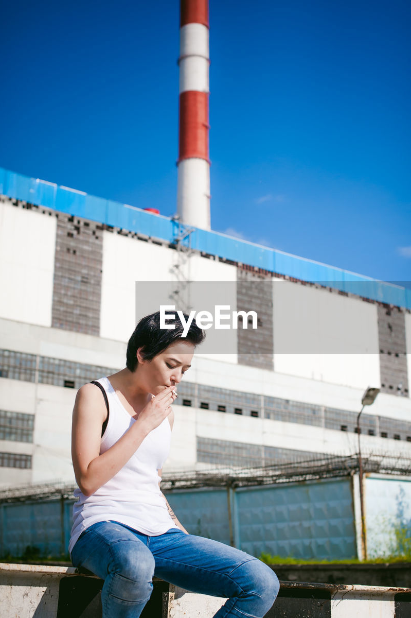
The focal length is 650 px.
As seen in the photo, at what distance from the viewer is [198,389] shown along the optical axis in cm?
3229

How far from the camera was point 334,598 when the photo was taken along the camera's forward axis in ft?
8.95

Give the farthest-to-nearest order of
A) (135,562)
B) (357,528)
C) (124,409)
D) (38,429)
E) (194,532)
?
(38,429) → (194,532) → (357,528) → (124,409) → (135,562)

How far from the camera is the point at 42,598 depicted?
228cm

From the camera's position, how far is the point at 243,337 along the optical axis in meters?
35.9

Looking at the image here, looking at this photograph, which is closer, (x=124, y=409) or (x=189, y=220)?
(x=124, y=409)

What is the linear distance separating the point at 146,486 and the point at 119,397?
0.35 meters

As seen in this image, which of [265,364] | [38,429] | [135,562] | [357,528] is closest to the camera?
[135,562]

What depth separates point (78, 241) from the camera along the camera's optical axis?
3253cm

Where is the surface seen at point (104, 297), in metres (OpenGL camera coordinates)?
(-5.04, 0.55, -32.45)

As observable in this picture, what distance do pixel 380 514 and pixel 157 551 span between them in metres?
13.9

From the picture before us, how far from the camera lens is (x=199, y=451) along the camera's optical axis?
31.9 m

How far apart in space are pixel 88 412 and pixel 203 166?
3732 cm

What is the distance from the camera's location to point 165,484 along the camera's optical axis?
20393mm

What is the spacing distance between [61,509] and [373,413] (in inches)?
868

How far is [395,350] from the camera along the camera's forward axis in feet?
137

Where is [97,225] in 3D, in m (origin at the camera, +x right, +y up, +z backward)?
(-5.52, 4.27, -33.36)

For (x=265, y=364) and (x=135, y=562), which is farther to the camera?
(x=265, y=364)

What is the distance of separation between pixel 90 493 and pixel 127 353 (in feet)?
1.97

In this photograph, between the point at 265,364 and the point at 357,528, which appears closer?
the point at 357,528

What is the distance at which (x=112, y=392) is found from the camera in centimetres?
244

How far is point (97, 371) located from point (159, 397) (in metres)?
28.4

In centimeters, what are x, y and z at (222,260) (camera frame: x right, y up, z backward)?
(99, 273, -3711)
